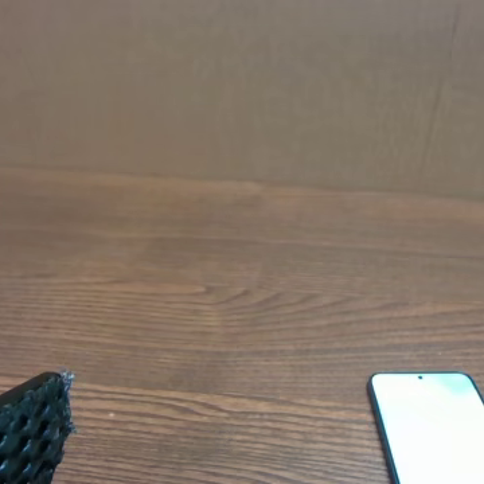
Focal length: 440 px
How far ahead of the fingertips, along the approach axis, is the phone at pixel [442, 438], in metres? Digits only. 0.125
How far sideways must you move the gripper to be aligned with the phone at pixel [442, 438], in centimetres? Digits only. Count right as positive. +10.5
